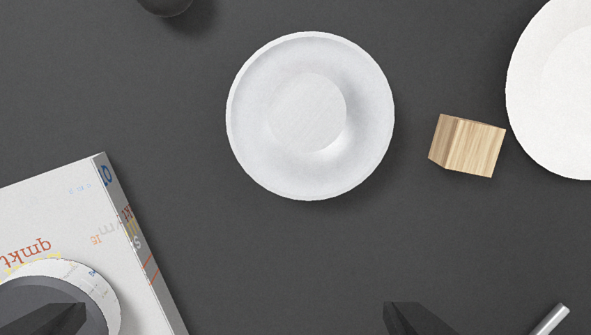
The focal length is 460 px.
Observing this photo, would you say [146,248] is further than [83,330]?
Yes

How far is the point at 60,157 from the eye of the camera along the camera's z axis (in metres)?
0.330

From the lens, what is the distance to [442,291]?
1.218ft

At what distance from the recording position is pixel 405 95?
1.094 feet

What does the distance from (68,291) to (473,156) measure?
278 mm

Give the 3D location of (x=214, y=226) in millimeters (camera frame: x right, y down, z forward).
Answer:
(-61, 45, 348)

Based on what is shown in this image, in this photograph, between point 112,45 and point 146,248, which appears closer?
point 112,45

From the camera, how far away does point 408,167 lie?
1.135ft

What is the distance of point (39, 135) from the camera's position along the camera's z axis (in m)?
0.325

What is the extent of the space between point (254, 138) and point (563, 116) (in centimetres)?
22.8

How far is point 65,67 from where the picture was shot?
31.6 centimetres

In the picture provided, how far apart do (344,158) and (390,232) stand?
0.246 feet

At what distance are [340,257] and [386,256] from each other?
1.43 inches

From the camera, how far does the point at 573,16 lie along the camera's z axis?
31.7cm

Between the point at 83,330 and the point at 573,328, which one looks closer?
the point at 83,330

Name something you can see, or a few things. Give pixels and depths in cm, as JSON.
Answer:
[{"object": "can", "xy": [61, 287], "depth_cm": 28.9}, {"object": "block", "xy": [466, 145], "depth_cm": 30.9}, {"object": "bowl", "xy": [309, 116], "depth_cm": 32.9}, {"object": "book", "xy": [88, 236], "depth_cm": 31.8}]

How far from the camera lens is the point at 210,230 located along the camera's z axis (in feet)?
1.144

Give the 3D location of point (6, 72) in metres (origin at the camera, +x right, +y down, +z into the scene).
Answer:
(-0.198, -0.065, 0.315)
